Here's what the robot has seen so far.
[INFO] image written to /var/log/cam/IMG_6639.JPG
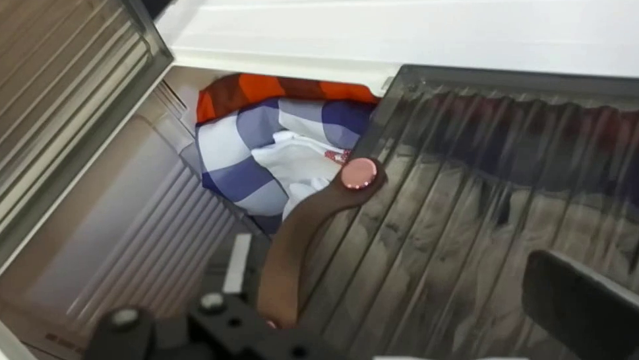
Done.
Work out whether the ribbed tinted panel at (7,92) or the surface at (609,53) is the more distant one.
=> The ribbed tinted panel at (7,92) is the more distant one.
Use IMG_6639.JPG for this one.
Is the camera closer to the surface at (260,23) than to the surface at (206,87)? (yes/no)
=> Yes
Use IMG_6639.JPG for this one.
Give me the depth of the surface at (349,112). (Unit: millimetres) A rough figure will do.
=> Roughly 308 millimetres from the viewpoint.
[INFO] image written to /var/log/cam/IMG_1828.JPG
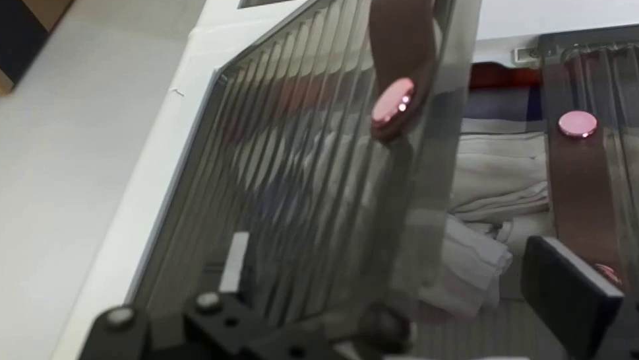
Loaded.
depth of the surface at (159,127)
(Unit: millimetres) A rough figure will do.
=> About 313 millimetres.
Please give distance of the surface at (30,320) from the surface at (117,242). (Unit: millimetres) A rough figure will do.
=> About 510 millimetres, straight-line.
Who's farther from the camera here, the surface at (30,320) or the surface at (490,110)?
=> The surface at (30,320) lies farther out.
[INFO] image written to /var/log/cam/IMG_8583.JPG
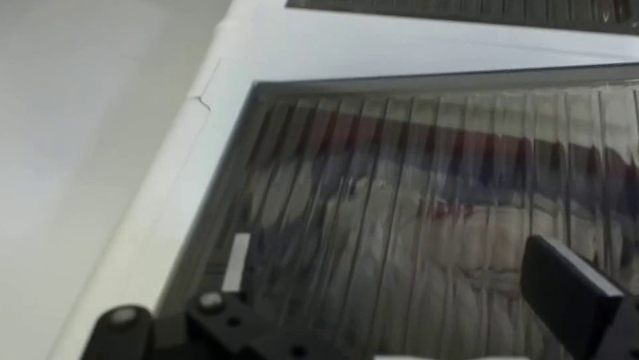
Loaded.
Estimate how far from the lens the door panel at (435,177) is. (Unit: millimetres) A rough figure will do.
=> 225 millimetres or so.
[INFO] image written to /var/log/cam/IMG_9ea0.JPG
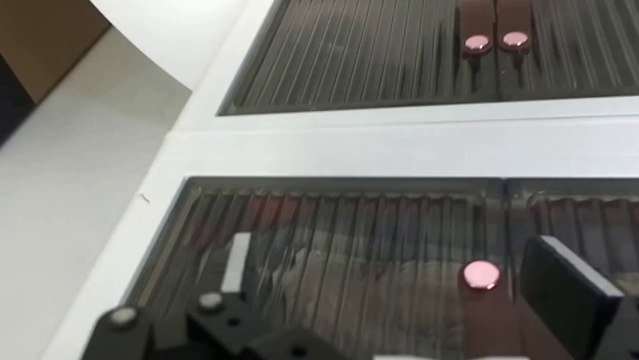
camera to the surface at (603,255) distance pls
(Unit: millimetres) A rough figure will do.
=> 224 millimetres.
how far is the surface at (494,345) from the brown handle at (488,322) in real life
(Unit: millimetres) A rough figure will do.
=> It's about 10 millimetres.
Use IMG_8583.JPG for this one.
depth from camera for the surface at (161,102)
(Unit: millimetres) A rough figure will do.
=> I'd estimate 694 millimetres.
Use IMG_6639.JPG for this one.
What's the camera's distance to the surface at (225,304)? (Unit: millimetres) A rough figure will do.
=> Roughly 113 millimetres from the viewpoint.
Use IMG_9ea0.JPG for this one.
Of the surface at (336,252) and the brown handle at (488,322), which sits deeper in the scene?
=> I think the surface at (336,252).
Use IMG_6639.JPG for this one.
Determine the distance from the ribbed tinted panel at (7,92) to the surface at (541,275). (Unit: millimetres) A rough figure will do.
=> Best guess: 285 millimetres.
